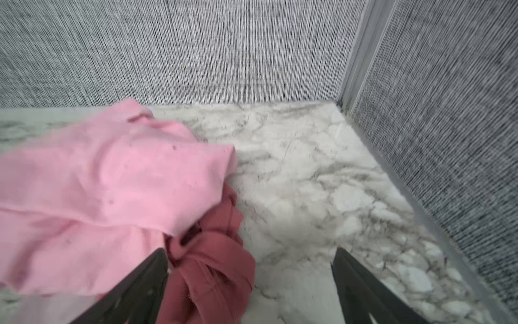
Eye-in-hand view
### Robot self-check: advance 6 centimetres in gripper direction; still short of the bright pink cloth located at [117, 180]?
yes

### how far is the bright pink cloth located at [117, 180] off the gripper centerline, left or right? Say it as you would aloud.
twelve centimetres left

